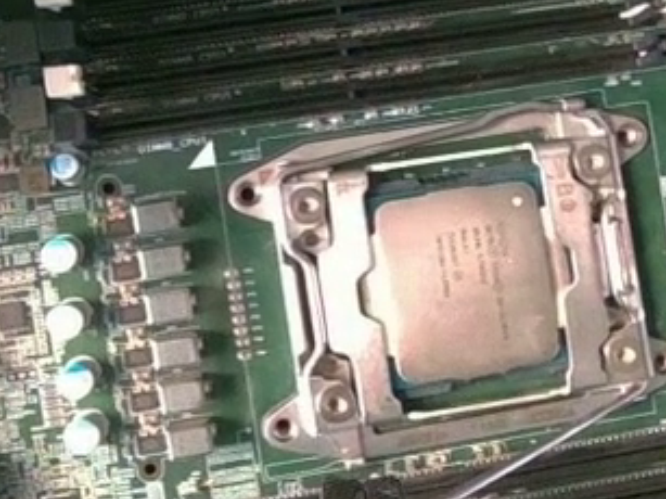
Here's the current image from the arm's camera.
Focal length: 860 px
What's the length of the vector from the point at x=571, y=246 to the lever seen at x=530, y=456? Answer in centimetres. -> 5.1
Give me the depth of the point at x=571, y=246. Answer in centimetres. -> 20.3
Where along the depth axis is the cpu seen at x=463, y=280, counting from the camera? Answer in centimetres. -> 20.0
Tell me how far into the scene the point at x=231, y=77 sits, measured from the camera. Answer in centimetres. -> 19.9
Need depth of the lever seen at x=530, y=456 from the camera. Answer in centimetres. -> 20.9
